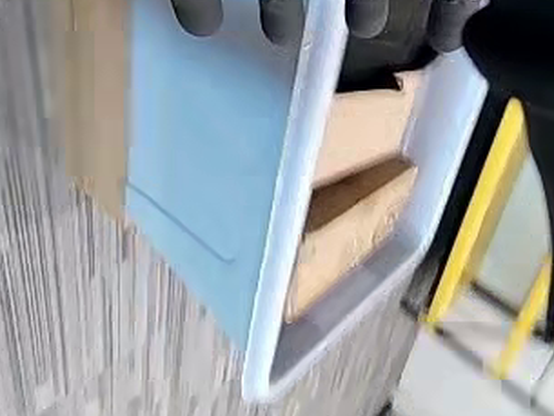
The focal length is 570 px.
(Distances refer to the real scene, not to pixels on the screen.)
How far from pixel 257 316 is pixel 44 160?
364 mm

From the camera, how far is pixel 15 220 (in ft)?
2.39

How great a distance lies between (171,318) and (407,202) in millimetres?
571

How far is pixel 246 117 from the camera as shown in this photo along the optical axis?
0.45m

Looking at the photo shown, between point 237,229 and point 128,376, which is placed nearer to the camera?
point 237,229

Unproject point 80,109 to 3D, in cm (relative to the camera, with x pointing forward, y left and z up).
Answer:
(66.6, 22.6, 11.5)

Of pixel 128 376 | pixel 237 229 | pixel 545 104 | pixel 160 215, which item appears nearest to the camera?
pixel 545 104

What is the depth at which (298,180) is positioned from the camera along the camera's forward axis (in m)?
0.41

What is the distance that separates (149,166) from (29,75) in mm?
174

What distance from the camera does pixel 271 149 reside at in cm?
44.0

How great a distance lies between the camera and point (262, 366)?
1.764ft

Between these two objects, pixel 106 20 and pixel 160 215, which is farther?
pixel 160 215

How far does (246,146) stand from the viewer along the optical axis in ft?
1.51

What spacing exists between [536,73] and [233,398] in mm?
1554

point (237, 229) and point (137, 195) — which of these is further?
point (137, 195)

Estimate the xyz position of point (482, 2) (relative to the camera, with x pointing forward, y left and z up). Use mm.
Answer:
(141, -54, 54)

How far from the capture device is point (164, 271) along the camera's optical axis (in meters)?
1.01

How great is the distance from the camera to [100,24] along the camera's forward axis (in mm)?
566

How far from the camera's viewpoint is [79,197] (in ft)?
2.56

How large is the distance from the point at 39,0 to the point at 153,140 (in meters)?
0.19

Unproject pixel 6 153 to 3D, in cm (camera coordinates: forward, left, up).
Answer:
(66.3, 30.6, 6.4)

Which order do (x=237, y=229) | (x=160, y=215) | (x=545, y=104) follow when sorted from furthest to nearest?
(x=160, y=215), (x=237, y=229), (x=545, y=104)

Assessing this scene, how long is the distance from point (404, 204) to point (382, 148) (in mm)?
114
